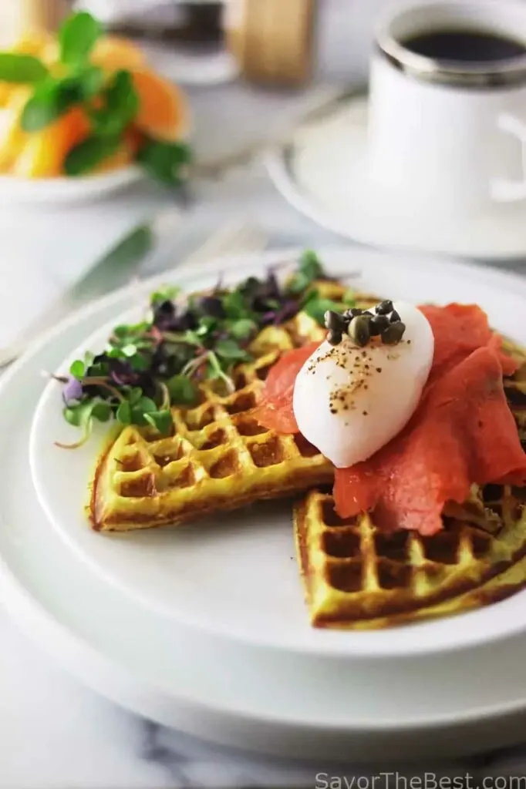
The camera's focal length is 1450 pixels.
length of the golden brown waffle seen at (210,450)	127 mm.
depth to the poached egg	487 mm.
